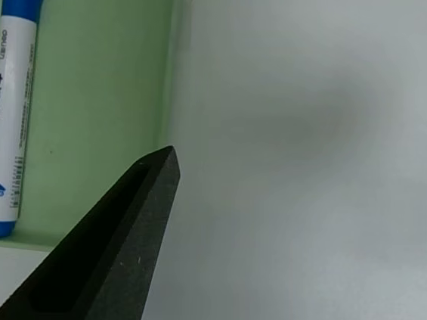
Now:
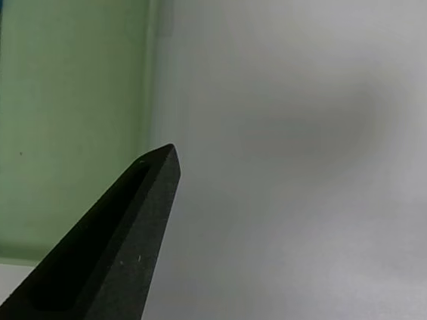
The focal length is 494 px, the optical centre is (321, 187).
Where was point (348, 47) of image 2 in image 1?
[348, 60]
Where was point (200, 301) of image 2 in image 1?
[209, 288]
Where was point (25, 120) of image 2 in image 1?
[56, 122]
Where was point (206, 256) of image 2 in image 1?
[216, 248]
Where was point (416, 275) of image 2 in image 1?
[408, 269]
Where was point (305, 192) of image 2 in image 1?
[307, 191]
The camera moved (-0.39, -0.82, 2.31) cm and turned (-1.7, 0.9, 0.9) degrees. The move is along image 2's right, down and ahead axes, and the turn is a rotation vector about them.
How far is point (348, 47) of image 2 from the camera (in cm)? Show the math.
Same point in image 1: (348, 60)
Lens distortion: small
Corrected for the turn = (348, 60) rotated by (1.7, -0.9, -0.9) degrees = (338, 44)
Shift in x = 338 - 348 = -10 px
Pixels from centre = 338 - 321 = 17 px
Depth = (focal length × move right - pixels from centre × move ahead) / shift = (494 × (-0.39) - 17 × 2.31) / (-10) = (-192.66 - 39.27) / (-10) = -231.93 / (-10) = 23.2 cm
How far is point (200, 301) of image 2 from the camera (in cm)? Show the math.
Same point in image 1: (209, 288)
Lens distortion: small
Corrected for the turn = (209, 288) rotated by (1.7, -0.9, -0.9) degrees = (203, 275)
Shift in y = 275 - 301 = -26 px
Pixels from centre = 275 - 187 = 88 px
Depth = (focal length × move down - pixels from centre × move ahead) / shift = (494 × (-0.82) - 88 × 2.31) / (-26) = (-405.08 - 203.28) / (-26) = -608.36 / (-26) = 23.4 cm
